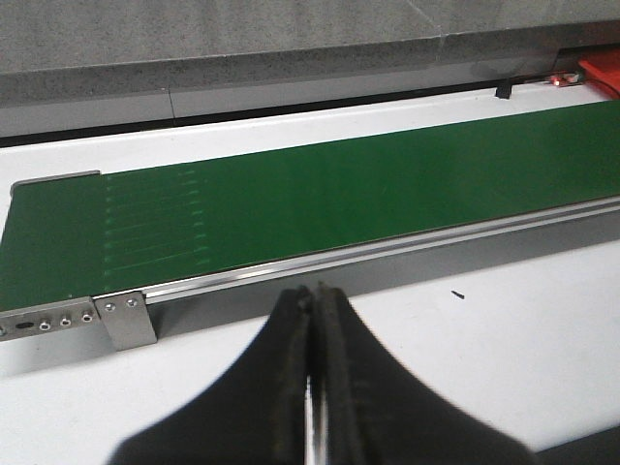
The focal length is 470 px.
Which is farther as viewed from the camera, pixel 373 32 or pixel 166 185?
pixel 373 32

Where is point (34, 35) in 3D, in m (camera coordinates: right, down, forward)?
(-0.338, -0.215, 0.586)

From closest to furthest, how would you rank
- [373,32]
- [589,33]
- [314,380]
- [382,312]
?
1. [314,380]
2. [382,312]
3. [373,32]
4. [589,33]

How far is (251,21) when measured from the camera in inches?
25.87

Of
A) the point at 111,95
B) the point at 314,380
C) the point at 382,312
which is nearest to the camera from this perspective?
the point at 314,380

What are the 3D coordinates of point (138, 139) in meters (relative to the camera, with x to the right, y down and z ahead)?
(-0.223, -0.092, 0.615)

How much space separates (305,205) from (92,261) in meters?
0.18

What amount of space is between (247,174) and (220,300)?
12.2 centimetres

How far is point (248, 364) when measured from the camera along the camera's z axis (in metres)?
0.08

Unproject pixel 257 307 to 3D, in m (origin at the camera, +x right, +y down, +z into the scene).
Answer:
(-0.049, 0.088, 0.432)

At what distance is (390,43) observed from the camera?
0.63 m

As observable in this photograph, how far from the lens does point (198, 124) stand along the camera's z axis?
0.65m

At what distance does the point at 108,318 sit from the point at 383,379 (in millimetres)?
336

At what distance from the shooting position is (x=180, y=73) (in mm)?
590

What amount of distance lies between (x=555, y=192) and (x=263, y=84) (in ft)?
1.24

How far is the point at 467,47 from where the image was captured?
671 mm

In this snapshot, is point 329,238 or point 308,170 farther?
point 308,170

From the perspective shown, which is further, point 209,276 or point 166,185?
point 166,185

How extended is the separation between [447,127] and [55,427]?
1.495 ft

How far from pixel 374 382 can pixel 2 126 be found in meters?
0.65

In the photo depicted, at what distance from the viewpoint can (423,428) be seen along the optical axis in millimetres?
63

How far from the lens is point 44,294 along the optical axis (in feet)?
1.15

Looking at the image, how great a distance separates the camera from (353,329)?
9.6 cm
